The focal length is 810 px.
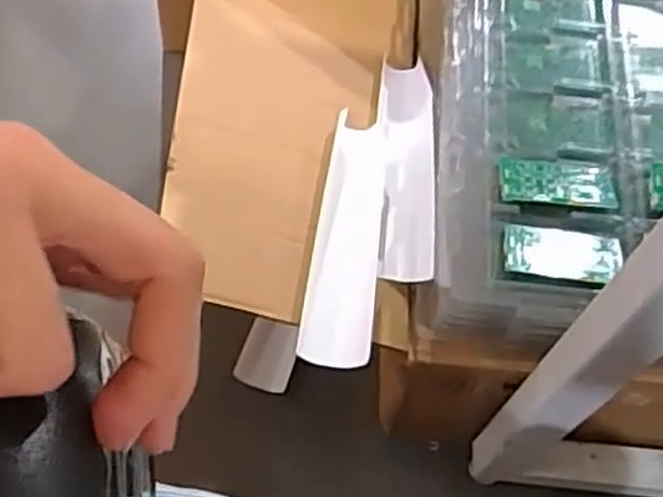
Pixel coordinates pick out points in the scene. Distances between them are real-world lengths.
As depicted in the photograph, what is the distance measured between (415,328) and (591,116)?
0.803 ft

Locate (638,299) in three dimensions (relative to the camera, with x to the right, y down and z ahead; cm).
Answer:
(17.4, 2.9, 47.2)

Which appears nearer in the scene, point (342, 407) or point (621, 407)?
point (621, 407)

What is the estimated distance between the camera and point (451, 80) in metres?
0.76

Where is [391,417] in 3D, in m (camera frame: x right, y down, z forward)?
(0.066, 0.186, 0.889)

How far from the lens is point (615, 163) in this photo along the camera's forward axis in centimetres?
71.7

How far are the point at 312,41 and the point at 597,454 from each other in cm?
50.3

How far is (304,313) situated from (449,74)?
0.27 meters

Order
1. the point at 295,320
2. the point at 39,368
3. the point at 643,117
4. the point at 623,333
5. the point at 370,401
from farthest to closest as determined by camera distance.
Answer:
the point at 370,401 → the point at 643,117 → the point at 295,320 → the point at 623,333 → the point at 39,368

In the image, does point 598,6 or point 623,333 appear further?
point 598,6

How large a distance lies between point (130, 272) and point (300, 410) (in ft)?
2.46

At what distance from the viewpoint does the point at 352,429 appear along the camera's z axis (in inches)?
35.79

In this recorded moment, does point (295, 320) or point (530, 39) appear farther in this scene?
point (530, 39)

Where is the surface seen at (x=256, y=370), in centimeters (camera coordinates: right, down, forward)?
(-8.7, 14.0, 91.9)

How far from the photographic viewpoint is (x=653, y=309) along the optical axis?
0.47 m

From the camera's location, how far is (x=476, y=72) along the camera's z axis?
765 millimetres

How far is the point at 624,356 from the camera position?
521 mm

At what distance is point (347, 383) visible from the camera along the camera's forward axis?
91.3 centimetres

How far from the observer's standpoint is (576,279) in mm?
641

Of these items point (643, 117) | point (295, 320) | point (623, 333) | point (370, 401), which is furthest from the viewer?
point (370, 401)

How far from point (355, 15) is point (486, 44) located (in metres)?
0.14

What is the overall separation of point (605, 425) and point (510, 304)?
0.25 meters

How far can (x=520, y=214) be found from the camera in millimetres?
679
